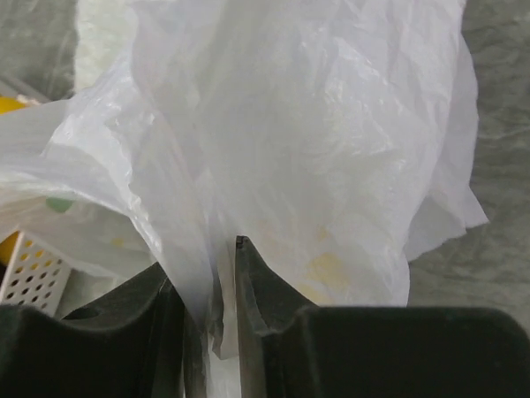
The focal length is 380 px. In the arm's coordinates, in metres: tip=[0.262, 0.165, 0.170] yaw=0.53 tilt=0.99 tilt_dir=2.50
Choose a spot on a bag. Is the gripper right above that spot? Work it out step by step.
Bag: pixel (308, 115)
Where the gripper would land: (330, 221)
Gap right in the picture ≈ 0.013 m, after correcting for the viewing angle (in raw pixels, the point is left of the landing spot)
Gap up in the picture ≈ 0.061 m
Picture right, in the arm's axes = (cos(yaw), sin(yaw)) = (cos(0.53), sin(0.53)) = (0.863, 0.506)
Picture up, in the arm's axes = (-sin(yaw), cos(yaw)) = (-0.506, 0.863)
Move = gap right × picture right + gap up × picture up = 0.013 × (0.863, 0.506) + 0.061 × (-0.506, 0.863) = (-0.020, 0.059) m
New position = tip + move = (0.262, 0.165) + (-0.020, 0.059) = (0.242, 0.224) m
Distance to move = √((-0.020)² + 0.059²) = 0.062 m
Lined up (within 0.02 m)? 0.062 ≥ 0.02, so no
